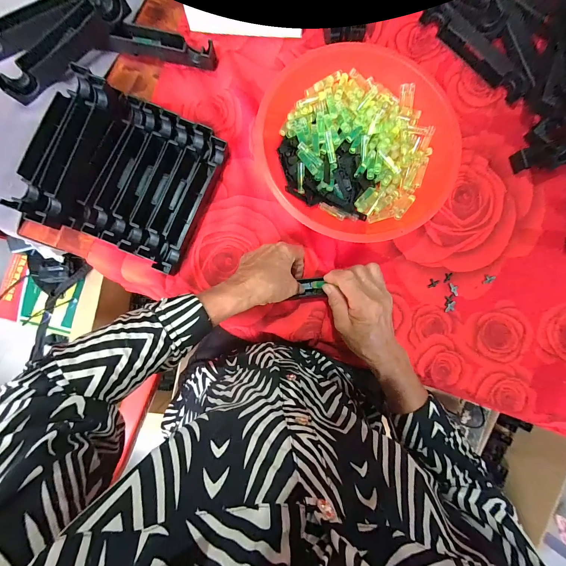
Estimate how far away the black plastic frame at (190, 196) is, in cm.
38.0
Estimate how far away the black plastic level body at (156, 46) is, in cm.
39.4
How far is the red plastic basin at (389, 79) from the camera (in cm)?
37.8
